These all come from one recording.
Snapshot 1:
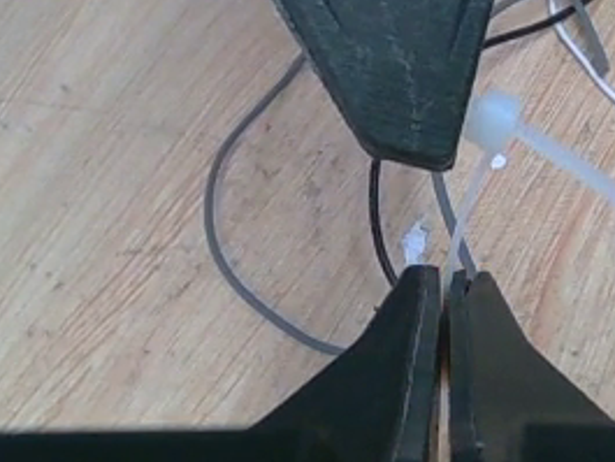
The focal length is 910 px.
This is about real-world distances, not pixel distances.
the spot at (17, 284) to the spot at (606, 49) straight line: 0.22 m
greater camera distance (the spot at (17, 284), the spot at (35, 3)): the spot at (35, 3)
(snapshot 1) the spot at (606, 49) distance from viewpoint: 0.27 m
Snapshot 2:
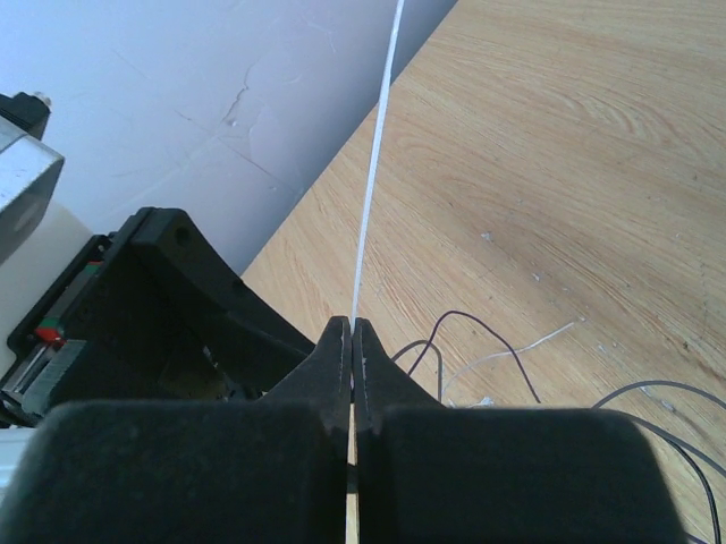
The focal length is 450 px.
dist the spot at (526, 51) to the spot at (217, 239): 0.49 m
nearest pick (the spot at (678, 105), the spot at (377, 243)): the spot at (678, 105)
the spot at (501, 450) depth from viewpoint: 0.03 m
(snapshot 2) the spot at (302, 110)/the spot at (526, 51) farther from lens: the spot at (302, 110)
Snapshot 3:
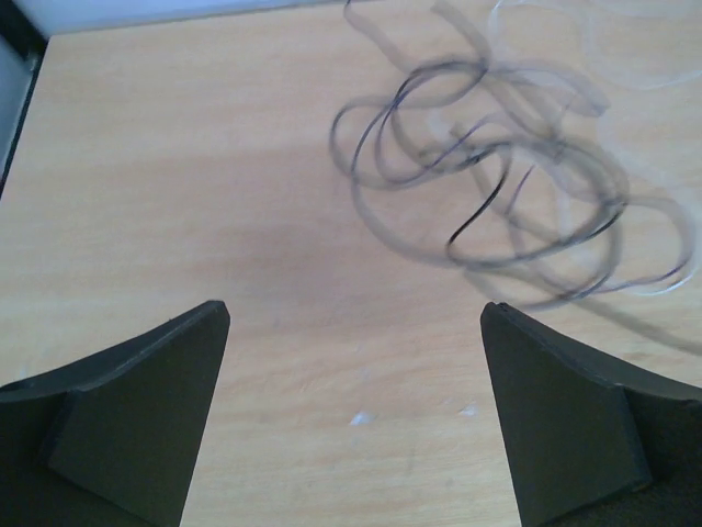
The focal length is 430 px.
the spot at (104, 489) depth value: 0.08 m
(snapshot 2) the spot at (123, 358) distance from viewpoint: 0.16 m
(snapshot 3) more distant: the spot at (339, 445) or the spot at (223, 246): the spot at (223, 246)
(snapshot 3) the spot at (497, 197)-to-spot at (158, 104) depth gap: 0.06 m
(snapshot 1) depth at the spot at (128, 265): 0.32 m
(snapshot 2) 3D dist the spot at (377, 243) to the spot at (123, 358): 0.37 m
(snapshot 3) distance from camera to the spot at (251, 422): 0.26 m
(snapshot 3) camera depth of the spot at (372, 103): 0.36 m
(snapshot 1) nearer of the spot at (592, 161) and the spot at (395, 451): the spot at (395, 451)
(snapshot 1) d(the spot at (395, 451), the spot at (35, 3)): 0.39 m
